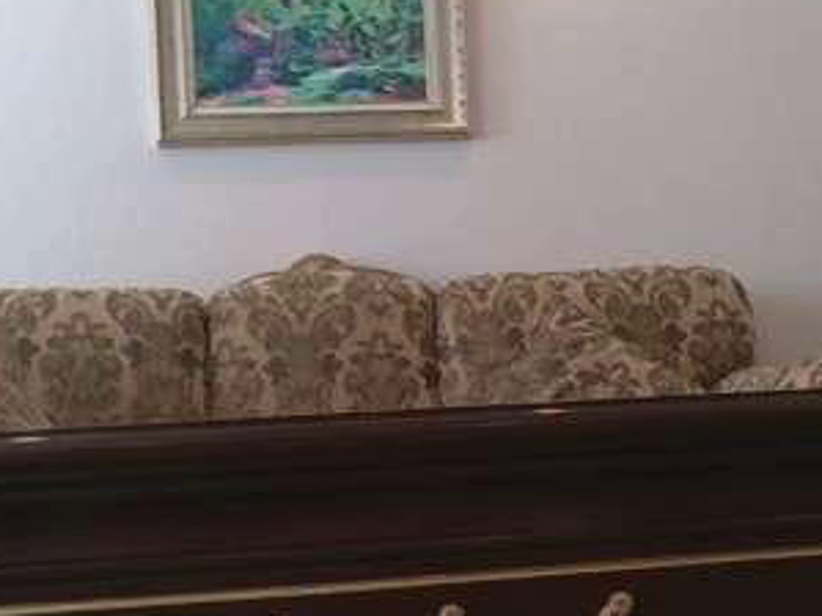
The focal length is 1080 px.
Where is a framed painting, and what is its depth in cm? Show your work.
Pixel: (309, 6)
Opposite edges: (156, 18), (463, 9)
Size in pixels = sqrt((463 - 156)**2 + (18 - 9)**2) = 307 px
True size ~ 74.7 cm
Depth = focal length * true size / size in pixels = 1080 * 74.7 / 307 = 262.8 cm
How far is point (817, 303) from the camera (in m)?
2.72
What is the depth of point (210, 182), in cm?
257.8
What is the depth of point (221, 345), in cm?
231.2
